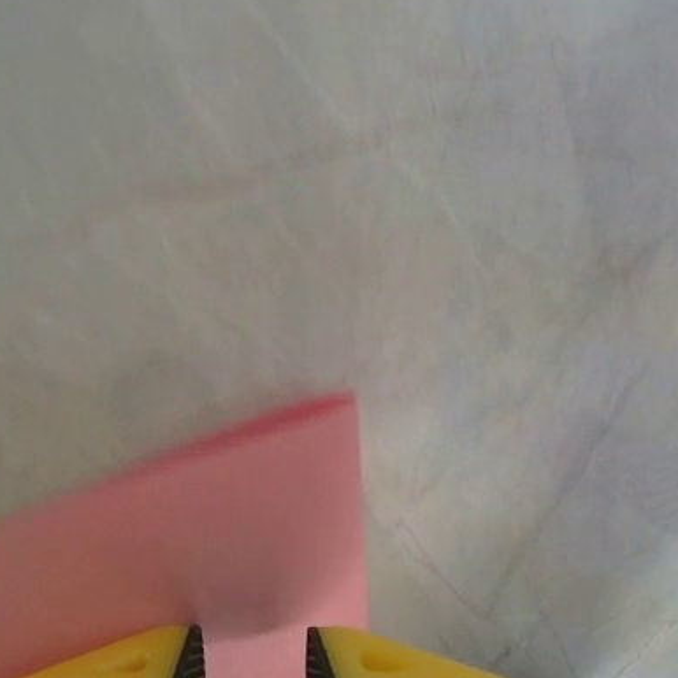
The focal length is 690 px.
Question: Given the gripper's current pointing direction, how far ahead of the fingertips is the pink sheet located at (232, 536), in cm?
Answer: 0.7 cm

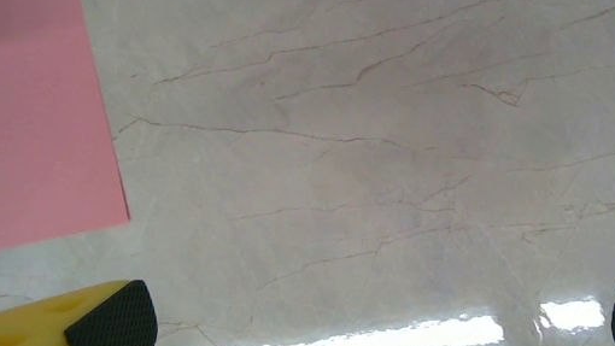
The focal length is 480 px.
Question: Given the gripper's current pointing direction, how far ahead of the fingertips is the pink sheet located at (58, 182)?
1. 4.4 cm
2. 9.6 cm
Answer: 2

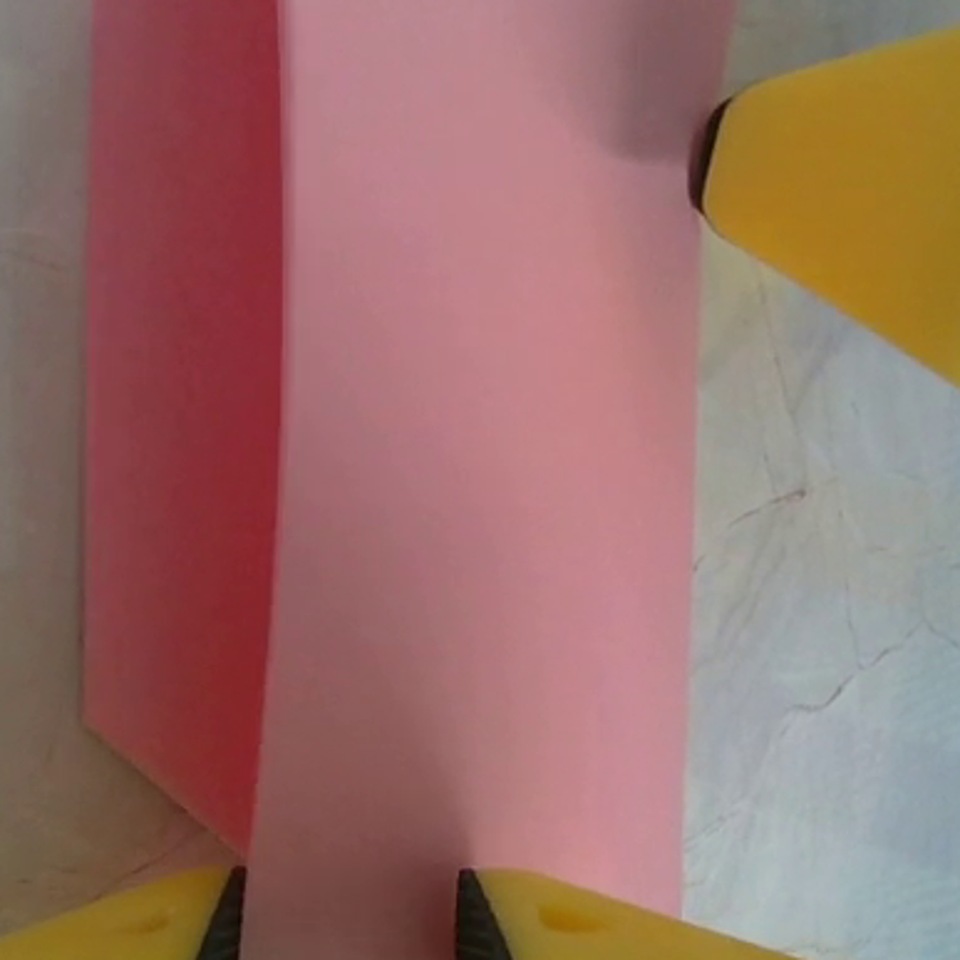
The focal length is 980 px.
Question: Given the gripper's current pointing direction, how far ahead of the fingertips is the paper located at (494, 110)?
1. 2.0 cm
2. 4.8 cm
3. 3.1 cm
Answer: 2

